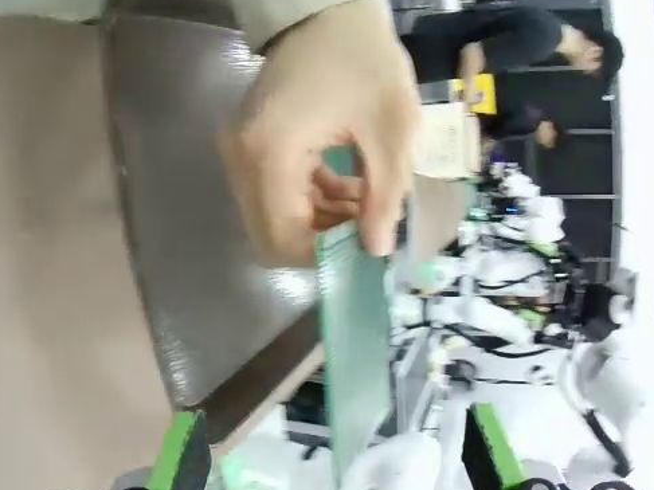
Q: Which is closer to the camera if you compare the spot at pixel <102, 466> and the spot at pixel <20, 356>?
A: The spot at pixel <20, 356> sits closer.
Q: The spot at pixel <40, 185> is how far from the camera (cm)?
A: 41 centimeters.
Q: Order the spot at pixel <63, 304> and the spot at pixel <607, 142> by distance to the camera: which is closest?
A: It looks like the spot at pixel <63, 304> is nearer.
Q: Please determine how far apart the spot at pixel <20, 356> and the spot at pixel <607, 142> are. Measure in cm.
A: I'd say 525 centimeters.
Q: At what distance from the camera does the spot at pixel <100, 270> appear (cm)?
A: It's 48 centimeters away.
Q: For the log: distance between the spot at pixel <102, 466> and the spot at pixel <40, 185> (cm)?
A: About 31 centimeters.
